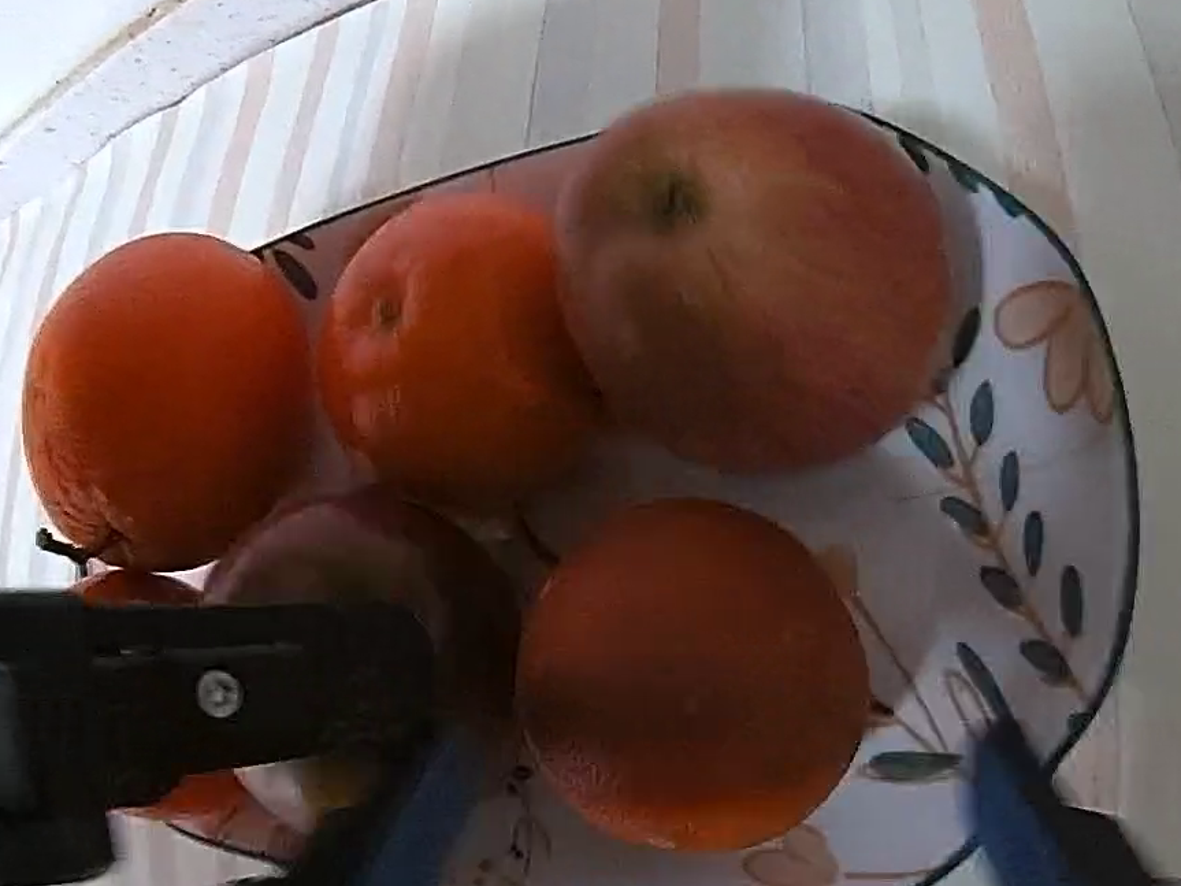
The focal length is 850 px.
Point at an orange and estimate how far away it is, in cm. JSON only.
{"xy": [693, 677], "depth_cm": 11.5}
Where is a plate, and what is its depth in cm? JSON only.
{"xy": [1048, 458], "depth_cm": 13.7}
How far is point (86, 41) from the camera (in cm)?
24.8
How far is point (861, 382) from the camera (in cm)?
11.8
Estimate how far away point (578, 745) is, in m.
0.118
